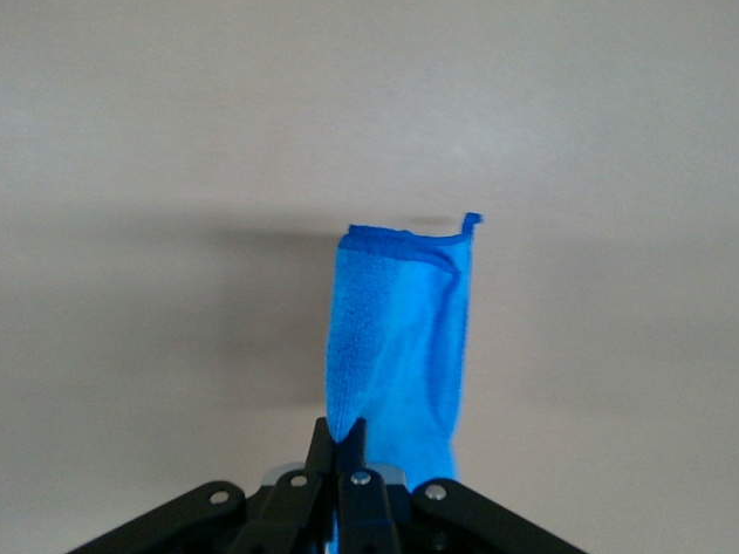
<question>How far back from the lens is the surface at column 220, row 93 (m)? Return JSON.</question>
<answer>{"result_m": 0.365}</answer>
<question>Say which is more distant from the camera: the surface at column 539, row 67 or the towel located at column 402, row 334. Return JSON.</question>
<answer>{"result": "surface at column 539, row 67"}</answer>
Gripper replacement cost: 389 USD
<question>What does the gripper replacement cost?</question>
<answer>389 USD</answer>
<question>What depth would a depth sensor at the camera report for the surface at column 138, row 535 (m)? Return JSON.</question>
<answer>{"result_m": 0.095}</answer>
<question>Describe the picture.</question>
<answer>A black gripper holds a bright blue cloth with a small loop at its top corner, in front of a plain pale surface.</answer>
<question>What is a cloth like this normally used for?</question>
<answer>It is normally used for wiping, cleaning or drying things.</answer>
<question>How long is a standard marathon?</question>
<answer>About 42.2 kilometres</answer>
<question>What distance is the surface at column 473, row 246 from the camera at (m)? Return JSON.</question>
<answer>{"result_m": 0.387}</answer>
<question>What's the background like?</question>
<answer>It is a plain, pale grey-beige surface with soft shadows on it.</answer>
